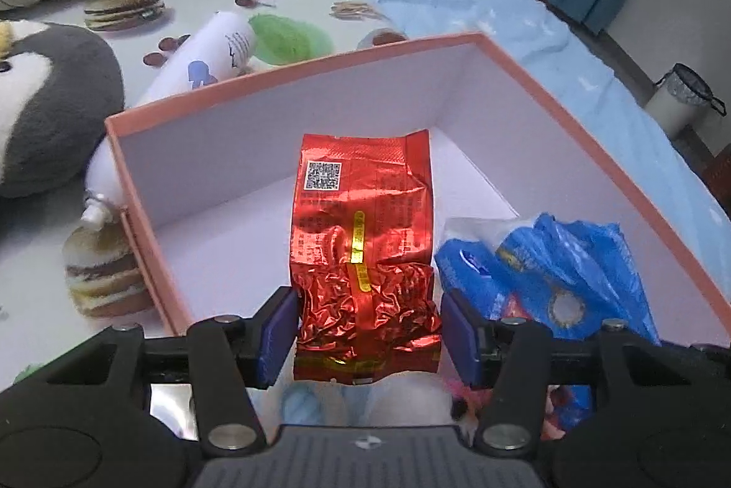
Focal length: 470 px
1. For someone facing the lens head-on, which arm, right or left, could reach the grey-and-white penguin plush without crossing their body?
right
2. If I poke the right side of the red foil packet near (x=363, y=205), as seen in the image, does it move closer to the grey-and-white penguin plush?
yes
